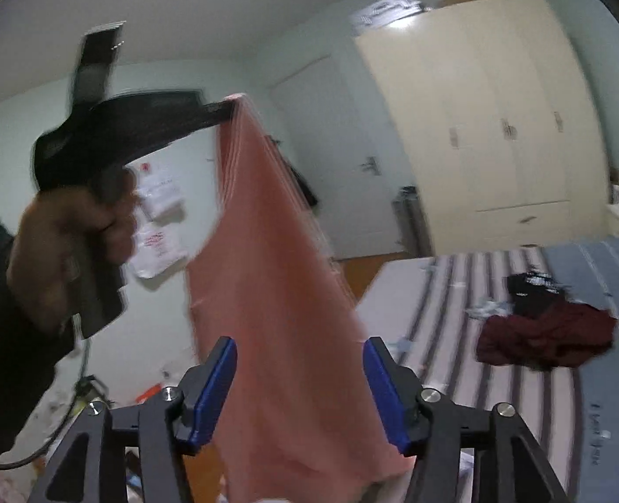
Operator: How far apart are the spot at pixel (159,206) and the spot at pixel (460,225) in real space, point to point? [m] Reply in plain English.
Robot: Close to 2.07 meters.
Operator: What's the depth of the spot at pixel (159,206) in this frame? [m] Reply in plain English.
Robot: Close to 1.54 meters.
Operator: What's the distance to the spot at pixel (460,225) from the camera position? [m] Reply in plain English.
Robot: Close to 1.76 meters.
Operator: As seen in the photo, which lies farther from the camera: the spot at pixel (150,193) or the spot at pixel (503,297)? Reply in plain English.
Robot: It's the spot at pixel (150,193).
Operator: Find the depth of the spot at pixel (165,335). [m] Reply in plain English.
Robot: Depth: 1.53 meters.
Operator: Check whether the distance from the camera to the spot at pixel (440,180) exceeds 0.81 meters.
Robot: yes
